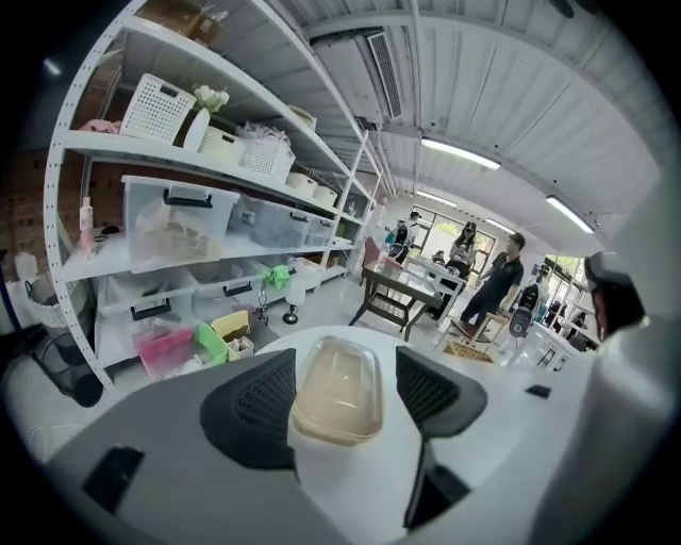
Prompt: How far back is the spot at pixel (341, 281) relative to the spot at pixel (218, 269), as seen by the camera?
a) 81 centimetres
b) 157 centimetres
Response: b) 157 centimetres

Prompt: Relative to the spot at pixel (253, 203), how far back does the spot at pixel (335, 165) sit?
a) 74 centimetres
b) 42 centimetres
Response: b) 42 centimetres

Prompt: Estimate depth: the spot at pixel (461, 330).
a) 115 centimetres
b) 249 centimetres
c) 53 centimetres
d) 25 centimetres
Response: a) 115 centimetres

